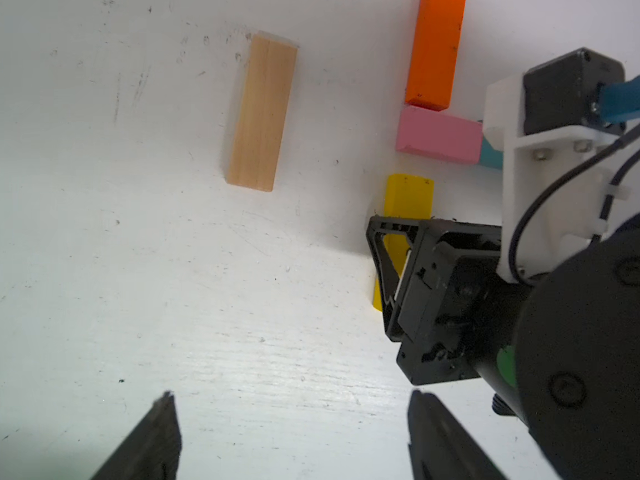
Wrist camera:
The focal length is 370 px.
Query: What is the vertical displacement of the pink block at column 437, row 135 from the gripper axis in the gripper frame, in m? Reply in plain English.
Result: In the tool frame, the up-or-down offset from the tool line to the pink block at column 437, row 135 is 0.010 metres up.
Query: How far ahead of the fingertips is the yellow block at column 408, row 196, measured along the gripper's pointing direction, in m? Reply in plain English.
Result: The axial distance from the jaws to the yellow block at column 408, row 196 is 0.166 metres.
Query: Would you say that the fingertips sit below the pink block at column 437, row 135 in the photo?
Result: Yes.
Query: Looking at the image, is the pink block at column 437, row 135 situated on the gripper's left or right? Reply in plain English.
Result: To center on the pink block at column 437, row 135, the arm must translate right.
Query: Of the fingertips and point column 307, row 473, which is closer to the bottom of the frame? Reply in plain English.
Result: Point column 307, row 473 is nearer the bottom of the frame than the fingertips.
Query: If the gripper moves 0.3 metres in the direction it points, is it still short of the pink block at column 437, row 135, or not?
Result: No.
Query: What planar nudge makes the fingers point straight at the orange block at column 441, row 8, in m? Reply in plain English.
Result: You point straight at the orange block at column 441, row 8 after moving 0.097 metres to the right and 0.083 metres up.
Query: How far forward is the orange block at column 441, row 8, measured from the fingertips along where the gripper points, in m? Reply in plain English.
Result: Along the tool axis, the orange block at column 441, row 8 sits beyond the tool tip by 0.225 metres.
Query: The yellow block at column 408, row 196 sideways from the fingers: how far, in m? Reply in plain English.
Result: In the left-right direction, the yellow block at column 408, row 196 is displaced from the claw by 0.072 metres to the right.
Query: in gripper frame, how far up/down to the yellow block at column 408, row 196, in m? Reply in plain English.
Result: The TCP, moving up or down in the tool frame to center on the yellow block at column 408, row 196, needs to go 0.023 metres down.
